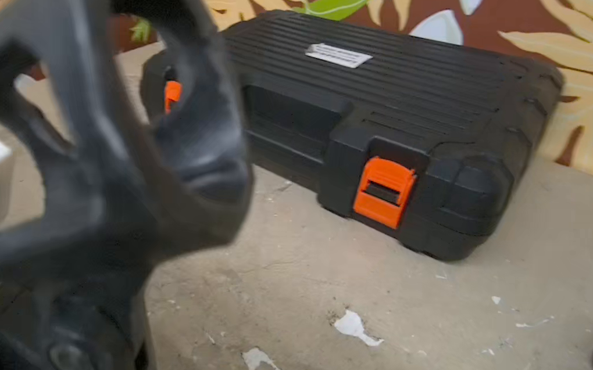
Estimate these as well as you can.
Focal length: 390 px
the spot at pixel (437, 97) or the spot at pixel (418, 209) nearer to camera The spot at pixel (418, 209).
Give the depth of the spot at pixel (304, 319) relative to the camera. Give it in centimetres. About 28 cm.
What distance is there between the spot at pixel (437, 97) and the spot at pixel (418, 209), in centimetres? About 12 cm.
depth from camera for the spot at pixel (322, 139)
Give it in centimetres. About 39 cm.
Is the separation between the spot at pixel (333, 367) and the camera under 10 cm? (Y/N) N.
